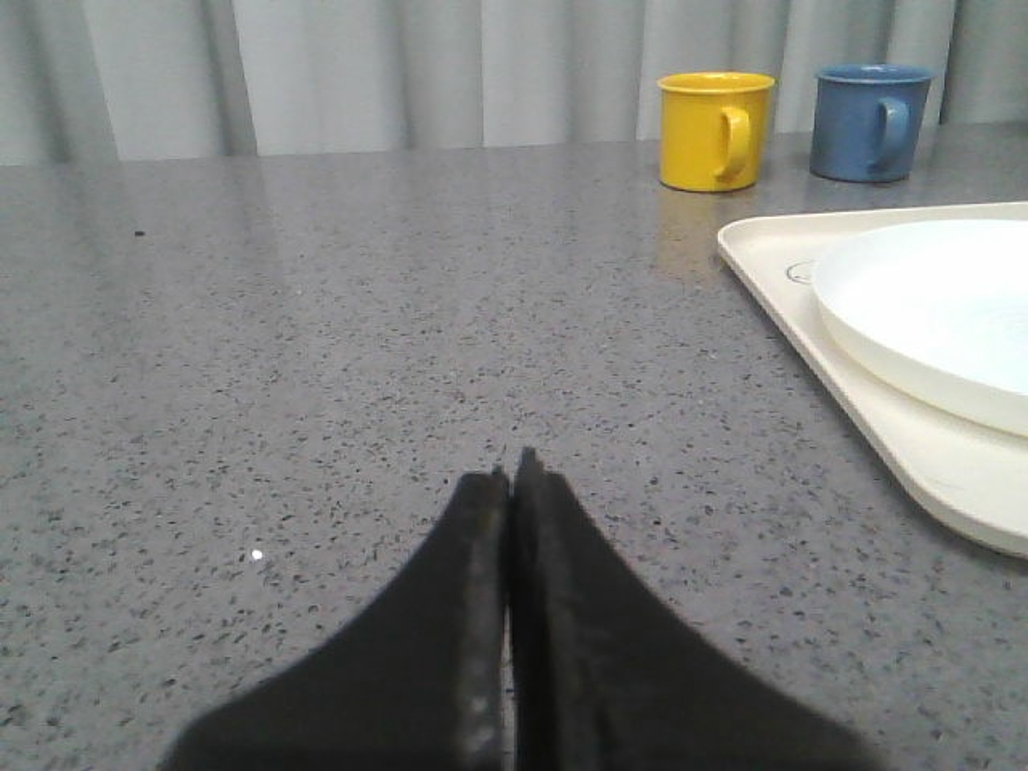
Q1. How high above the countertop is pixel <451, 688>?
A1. approximately 9.6 cm

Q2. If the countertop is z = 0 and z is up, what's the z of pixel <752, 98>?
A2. approximately 6.1 cm

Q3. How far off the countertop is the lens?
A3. approximately 14.9 cm

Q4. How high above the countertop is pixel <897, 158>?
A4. approximately 1.7 cm

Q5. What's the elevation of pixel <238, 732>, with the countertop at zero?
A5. approximately 10.1 cm

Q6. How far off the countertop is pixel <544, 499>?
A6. approximately 8.3 cm

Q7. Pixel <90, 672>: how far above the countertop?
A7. approximately 0.0 cm

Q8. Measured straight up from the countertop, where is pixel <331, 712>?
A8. approximately 9.8 cm

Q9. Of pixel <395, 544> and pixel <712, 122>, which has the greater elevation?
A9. pixel <712, 122>

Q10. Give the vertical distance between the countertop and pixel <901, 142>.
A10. approximately 2.9 cm

